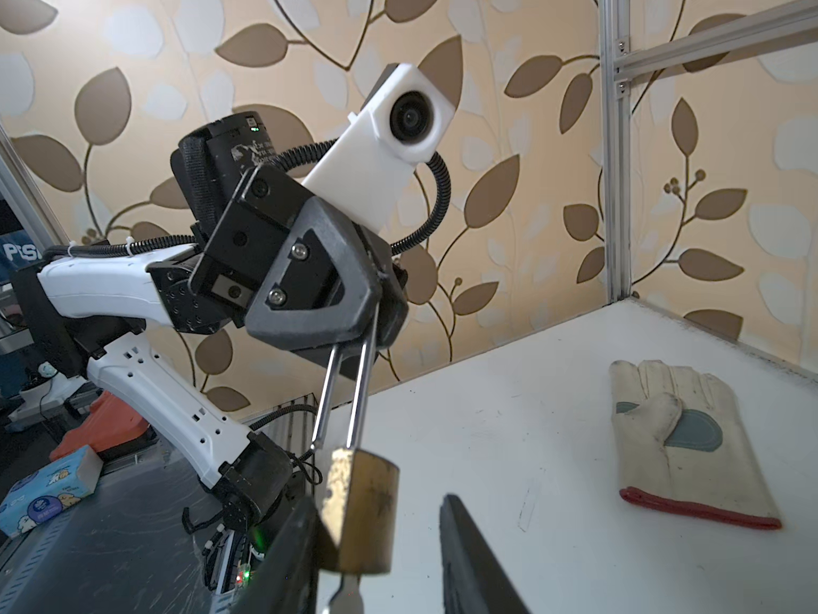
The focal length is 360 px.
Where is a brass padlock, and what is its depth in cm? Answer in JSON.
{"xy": [359, 505], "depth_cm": 9.1}
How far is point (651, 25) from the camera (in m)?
0.591
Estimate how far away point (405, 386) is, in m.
0.726
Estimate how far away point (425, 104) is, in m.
0.172
